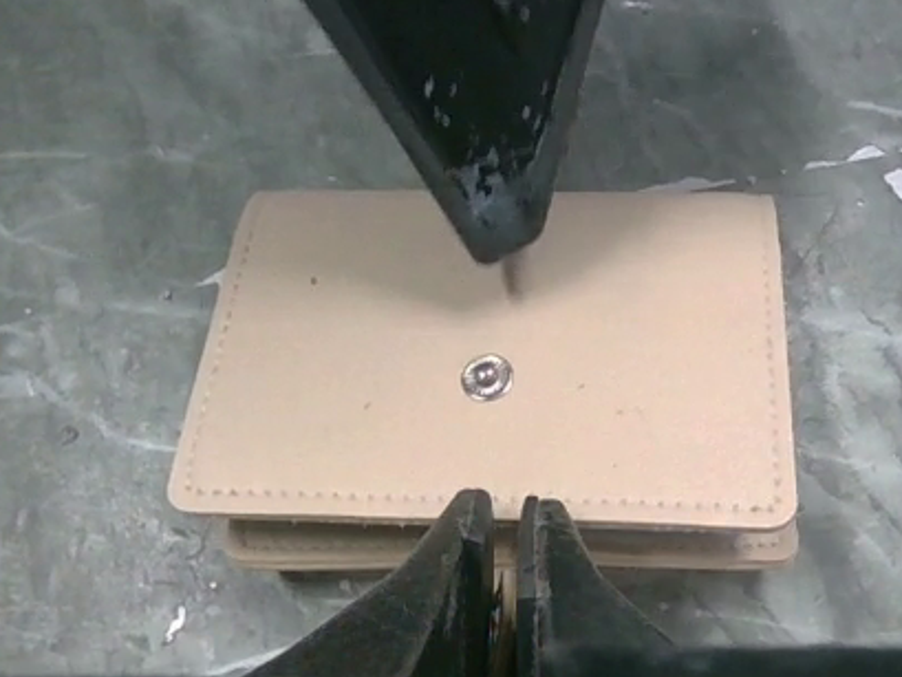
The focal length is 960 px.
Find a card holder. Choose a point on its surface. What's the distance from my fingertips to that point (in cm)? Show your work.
Where the fingertips would meet: pixel (511, 522), depth: about 14.9 cm
Card holder: pixel (398, 384), depth: about 16.3 cm
Forward = object depth - fingertip depth = 16.3 - 14.9 = 1.4 cm
Right of the fingertips: about -2.0 cm
Down from the fingertips: about -2.1 cm
Straight-line distance = sqrt(forward^2 + right^2 + down^2) = sqrt(1.4^2 + (-2.0)^2 + (-2.1)^2) = 3.2 cm
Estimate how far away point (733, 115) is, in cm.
21.4
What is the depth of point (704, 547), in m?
0.164
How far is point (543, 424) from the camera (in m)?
0.159
